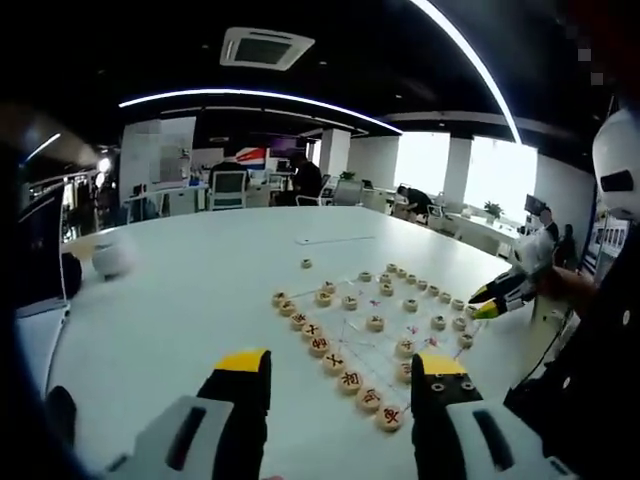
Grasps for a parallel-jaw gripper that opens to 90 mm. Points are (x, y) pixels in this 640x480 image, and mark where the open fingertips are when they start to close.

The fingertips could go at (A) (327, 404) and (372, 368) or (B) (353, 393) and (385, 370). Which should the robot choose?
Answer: A

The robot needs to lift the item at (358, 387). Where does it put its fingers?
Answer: [[351, 414], [385, 388]]

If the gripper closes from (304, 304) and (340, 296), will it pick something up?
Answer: Yes

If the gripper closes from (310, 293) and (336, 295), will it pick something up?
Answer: No

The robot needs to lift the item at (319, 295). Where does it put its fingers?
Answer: [[309, 299], [337, 301]]

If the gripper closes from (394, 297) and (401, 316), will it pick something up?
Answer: No

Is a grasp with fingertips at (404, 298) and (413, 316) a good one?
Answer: Yes

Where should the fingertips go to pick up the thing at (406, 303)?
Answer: [[396, 300], [423, 312]]

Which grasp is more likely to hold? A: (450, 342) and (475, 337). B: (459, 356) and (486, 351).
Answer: A

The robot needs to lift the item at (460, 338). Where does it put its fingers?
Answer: [[447, 342], [478, 339]]

